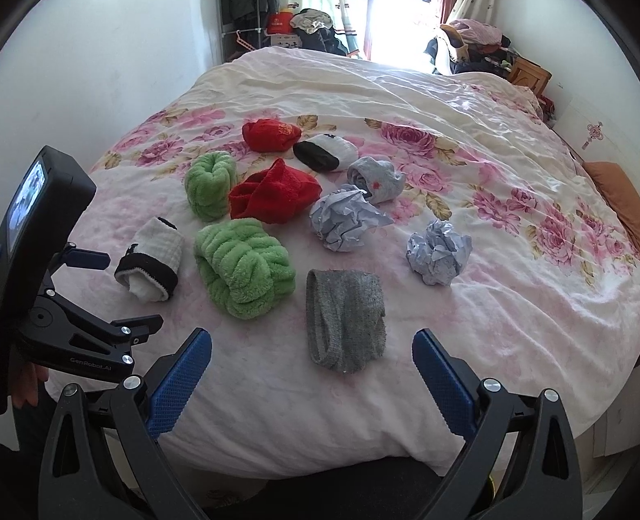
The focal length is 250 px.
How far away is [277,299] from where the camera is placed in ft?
0.65

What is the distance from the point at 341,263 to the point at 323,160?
15.3 cm

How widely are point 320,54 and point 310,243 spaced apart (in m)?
1.13

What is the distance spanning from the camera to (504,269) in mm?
246

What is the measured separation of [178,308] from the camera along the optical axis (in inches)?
8.05

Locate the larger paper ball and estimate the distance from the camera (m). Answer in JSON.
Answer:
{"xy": [344, 219], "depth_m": 0.220}

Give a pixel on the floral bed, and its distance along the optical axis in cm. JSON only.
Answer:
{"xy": [501, 128], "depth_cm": 55.7}

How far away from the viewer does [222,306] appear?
0.19 metres

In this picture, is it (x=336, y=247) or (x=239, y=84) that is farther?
(x=239, y=84)

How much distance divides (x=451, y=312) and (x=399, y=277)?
61 millimetres

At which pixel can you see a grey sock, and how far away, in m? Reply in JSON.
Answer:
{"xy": [344, 317], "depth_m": 0.177}

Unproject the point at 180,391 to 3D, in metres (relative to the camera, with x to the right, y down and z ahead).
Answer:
(-0.052, 0.050, 0.075)

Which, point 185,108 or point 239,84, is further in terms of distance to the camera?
point 239,84

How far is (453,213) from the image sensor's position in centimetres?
29.9

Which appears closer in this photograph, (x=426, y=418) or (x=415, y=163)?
(x=426, y=418)

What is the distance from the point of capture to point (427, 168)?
0.36 meters

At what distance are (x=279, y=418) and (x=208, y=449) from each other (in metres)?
0.07

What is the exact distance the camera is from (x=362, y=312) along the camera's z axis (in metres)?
0.17

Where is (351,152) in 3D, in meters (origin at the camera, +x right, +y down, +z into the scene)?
(0.043, -0.146, 0.319)

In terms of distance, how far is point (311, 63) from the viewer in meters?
0.63
